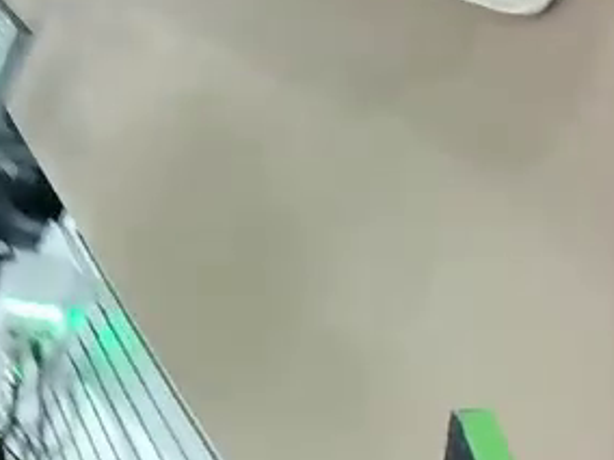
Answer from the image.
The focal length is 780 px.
Which is the more distant of the surface at (141,253) and the surface at (385,14)?
Answer:
the surface at (141,253)
Report the depth value at the surface at (561,322). Report lengths in centimetres.
Answer:
33.1 cm
From where the camera is, is the surface at (52,370) the more distant one compared to the surface at (375,266)?
Answer:
yep
the surface at (405,100) vs the surface at (597,253), which is further away
Answer:
the surface at (405,100)
Could you tell me how far apart the surface at (561,322) and the surface at (385,14) really are, in centimetres?
Answer:
24.8 cm
